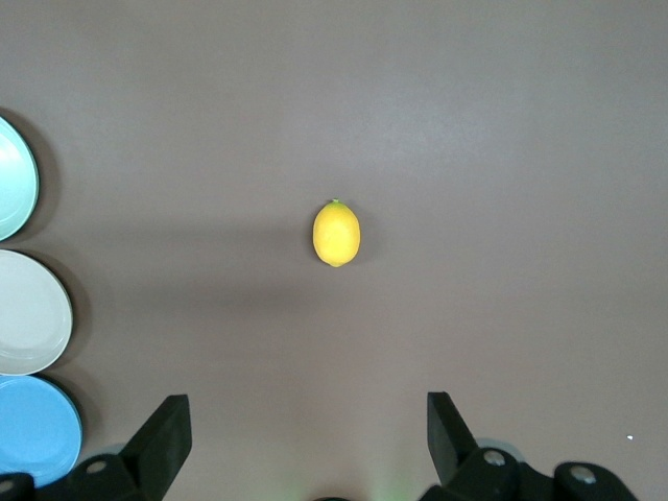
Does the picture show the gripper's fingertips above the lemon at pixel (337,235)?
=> no
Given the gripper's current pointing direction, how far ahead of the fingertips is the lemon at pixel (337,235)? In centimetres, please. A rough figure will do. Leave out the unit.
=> 35
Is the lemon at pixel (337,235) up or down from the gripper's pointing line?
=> up
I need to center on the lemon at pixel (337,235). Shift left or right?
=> right
